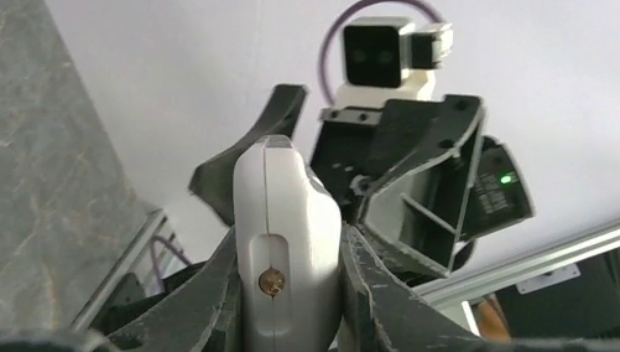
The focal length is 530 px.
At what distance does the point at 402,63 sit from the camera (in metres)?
0.34

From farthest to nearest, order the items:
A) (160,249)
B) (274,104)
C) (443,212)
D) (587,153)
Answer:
(587,153) → (160,249) → (274,104) → (443,212)

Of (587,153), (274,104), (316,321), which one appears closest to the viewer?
(316,321)

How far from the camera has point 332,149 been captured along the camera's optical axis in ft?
1.13

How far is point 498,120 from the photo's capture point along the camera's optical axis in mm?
819

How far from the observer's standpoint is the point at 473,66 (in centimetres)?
79.3

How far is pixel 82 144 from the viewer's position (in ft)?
2.11

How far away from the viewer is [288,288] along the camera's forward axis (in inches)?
3.97

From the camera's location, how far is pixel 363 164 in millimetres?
326

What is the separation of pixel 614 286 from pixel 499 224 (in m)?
0.77

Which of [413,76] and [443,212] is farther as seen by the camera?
[413,76]

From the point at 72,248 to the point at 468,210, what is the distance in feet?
1.28

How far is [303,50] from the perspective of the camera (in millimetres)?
776

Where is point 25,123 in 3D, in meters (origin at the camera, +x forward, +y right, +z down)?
(0.529, -0.286, -0.053)

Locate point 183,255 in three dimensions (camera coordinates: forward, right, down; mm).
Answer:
(846, -201, 127)

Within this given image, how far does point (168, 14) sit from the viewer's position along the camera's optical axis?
29.66 inches

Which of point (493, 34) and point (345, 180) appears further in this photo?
point (493, 34)

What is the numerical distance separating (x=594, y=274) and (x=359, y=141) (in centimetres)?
85.7

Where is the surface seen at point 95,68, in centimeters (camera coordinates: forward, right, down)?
(76.1, -30.9, -15.5)

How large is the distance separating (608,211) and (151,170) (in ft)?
2.40

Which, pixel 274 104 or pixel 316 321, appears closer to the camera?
pixel 316 321

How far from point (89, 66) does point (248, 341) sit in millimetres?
743

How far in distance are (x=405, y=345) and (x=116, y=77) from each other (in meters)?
0.78
